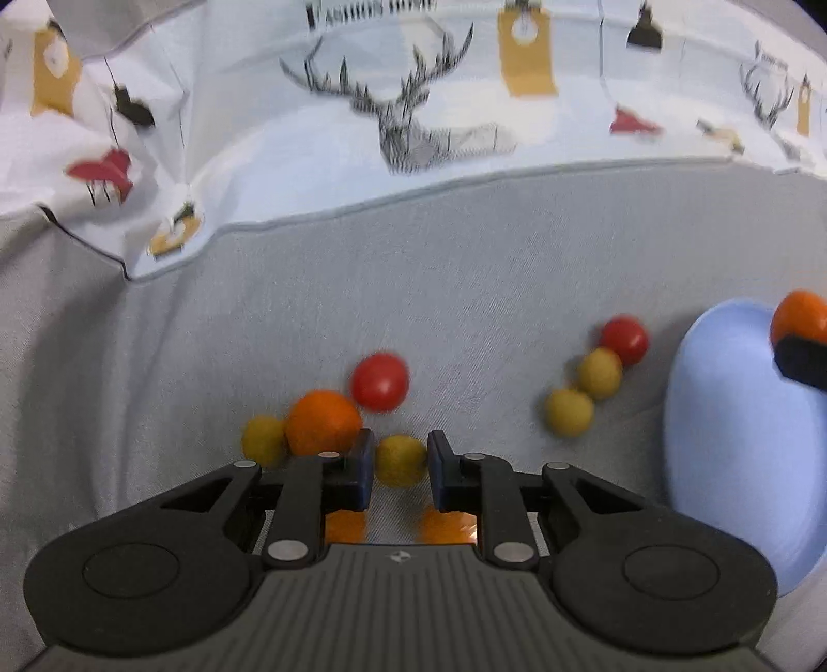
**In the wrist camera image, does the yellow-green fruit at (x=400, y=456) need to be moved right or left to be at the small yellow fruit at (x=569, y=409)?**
Right.

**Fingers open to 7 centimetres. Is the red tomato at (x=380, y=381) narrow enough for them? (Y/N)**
Y.

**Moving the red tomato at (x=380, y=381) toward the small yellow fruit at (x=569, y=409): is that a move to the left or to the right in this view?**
Right.

